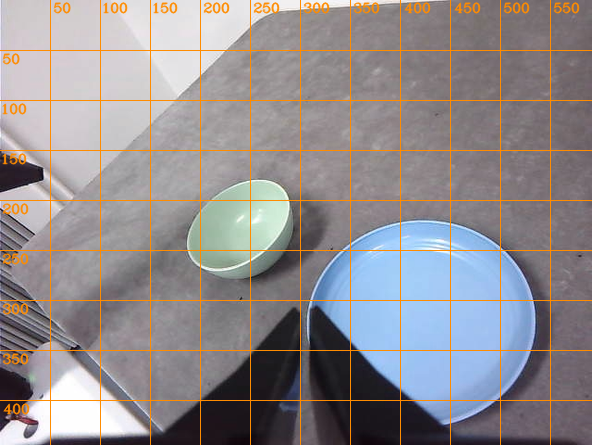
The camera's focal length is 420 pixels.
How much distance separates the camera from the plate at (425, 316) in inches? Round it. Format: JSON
{"result_in": 15}
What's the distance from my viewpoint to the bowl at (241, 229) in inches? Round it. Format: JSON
{"result_in": 22}
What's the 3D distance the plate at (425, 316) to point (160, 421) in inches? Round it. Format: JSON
{"result_in": 11}
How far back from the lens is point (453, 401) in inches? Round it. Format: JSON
{"result_in": 13}
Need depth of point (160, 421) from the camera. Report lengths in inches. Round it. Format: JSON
{"result_in": 17}
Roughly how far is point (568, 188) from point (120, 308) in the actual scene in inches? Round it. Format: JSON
{"result_in": 22}
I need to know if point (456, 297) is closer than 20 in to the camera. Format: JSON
{"result": true}
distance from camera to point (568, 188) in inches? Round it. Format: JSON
{"result_in": 17}
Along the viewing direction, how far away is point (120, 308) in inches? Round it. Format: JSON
{"result_in": 22}
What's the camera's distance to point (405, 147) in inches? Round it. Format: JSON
{"result_in": 21}
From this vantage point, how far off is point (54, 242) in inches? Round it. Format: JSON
{"result_in": 28}
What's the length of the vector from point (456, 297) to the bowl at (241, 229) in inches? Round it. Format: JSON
{"result_in": 11}
